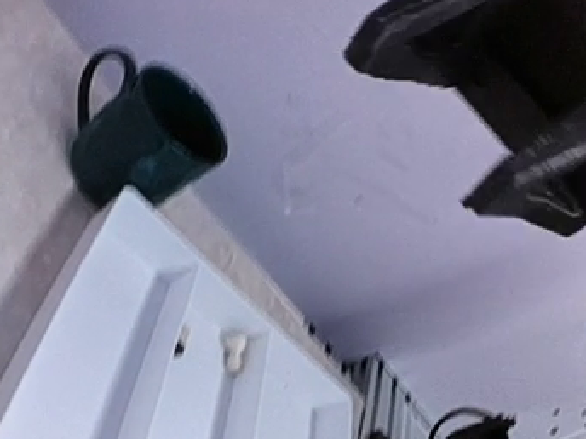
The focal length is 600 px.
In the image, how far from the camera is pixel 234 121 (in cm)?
60.2

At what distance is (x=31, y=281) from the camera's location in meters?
0.34

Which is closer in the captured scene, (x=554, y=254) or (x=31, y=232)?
(x=31, y=232)

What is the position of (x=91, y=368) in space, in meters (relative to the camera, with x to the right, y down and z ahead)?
(-0.120, 0.087, 0.337)

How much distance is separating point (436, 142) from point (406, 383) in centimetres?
30.1

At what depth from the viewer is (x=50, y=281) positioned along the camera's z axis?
13.85 inches

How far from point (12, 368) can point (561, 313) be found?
559 mm

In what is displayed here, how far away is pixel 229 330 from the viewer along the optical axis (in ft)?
1.53

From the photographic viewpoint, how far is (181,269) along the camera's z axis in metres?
0.44

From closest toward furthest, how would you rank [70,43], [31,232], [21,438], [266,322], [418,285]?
[21,438]
[31,232]
[266,322]
[70,43]
[418,285]

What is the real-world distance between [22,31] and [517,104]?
42.2cm

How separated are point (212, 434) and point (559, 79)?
0.32 meters

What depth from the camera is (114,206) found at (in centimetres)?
38.2

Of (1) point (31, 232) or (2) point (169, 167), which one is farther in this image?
(2) point (169, 167)

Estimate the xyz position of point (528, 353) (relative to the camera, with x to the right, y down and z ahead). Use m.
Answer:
(0.274, 0.152, 0.650)

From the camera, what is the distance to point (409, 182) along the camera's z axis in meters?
0.60

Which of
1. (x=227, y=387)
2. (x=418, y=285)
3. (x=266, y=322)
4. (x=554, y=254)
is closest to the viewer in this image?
(x=227, y=387)

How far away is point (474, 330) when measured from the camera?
0.65 m

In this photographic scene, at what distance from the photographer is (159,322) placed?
400 mm

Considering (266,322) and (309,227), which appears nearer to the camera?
(266,322)

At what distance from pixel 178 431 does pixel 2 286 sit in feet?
0.47

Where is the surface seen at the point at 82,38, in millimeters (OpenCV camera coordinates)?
(-220, -194, 591)

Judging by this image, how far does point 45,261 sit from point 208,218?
0.687 ft
